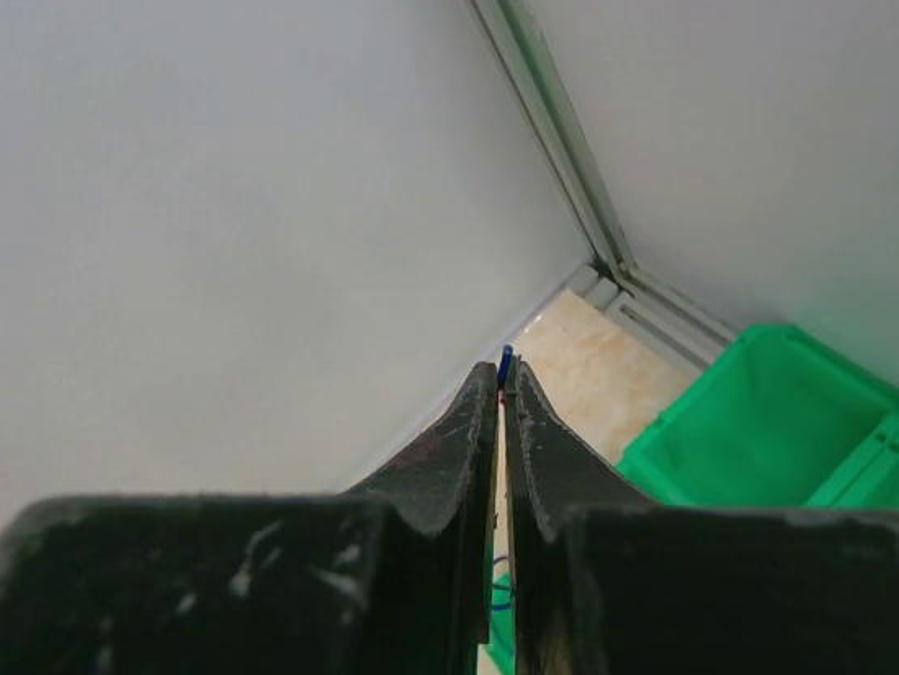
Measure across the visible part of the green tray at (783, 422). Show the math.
Physical size ≈ 11.8 cm
Opposite edges: (707, 371), (833, 499)
Apparent size = √((833 − 707)² + (499 − 371)²) = 180 px
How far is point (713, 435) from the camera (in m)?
0.511
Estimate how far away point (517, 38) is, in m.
0.482
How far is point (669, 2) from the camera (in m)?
0.347
